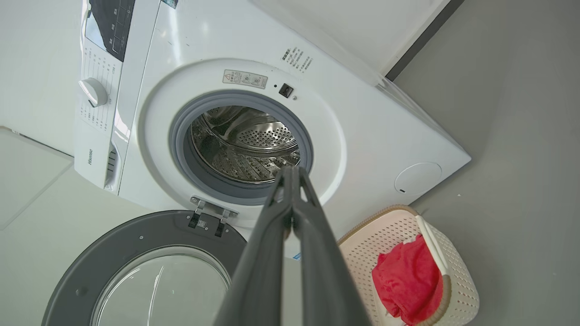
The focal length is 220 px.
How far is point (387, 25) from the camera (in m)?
0.868
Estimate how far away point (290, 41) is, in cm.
37.3
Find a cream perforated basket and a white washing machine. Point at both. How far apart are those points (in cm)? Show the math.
Cream perforated basket: pixel (397, 223), depth ≈ 55.1 cm
White washing machine: pixel (220, 102), depth ≈ 46.2 cm
Difference across the image ≈ 49.5 cm
Depth difference = 55.1 - 46.2 = 8.9 cm
Straight-line distance = √(difference across the image² + depth difference²) = √(49.5² + 8.9²) = 50.3 cm
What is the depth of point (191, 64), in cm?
40.2
